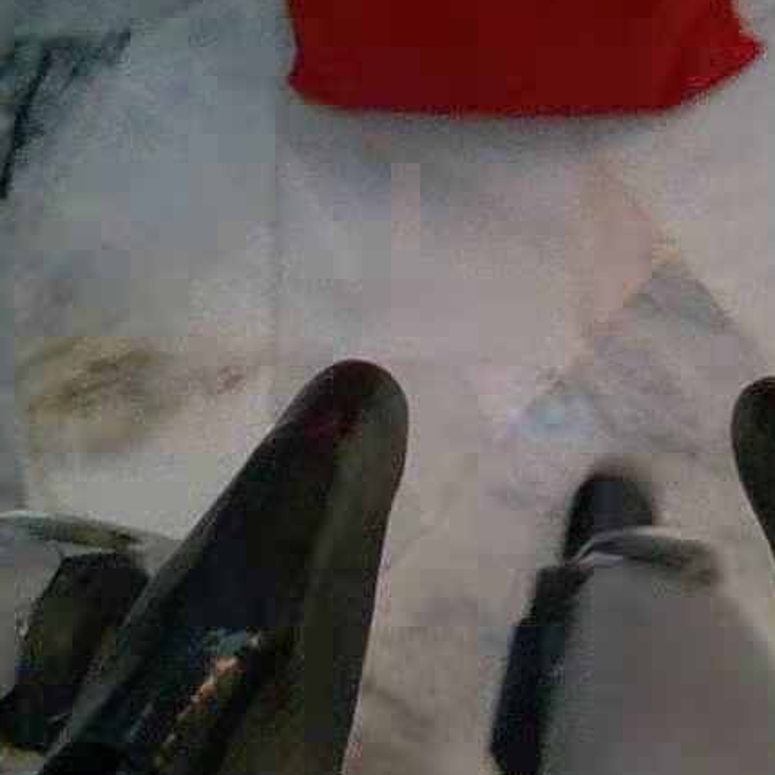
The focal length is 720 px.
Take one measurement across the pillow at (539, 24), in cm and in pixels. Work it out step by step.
Actual size ≈ 35.7 cm
Opposite edges: (290, 24), (743, 24)
Size in pixels = 743 - 290 = 453 px
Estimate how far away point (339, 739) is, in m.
0.07
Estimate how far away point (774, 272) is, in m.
0.58
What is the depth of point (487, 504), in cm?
61.2
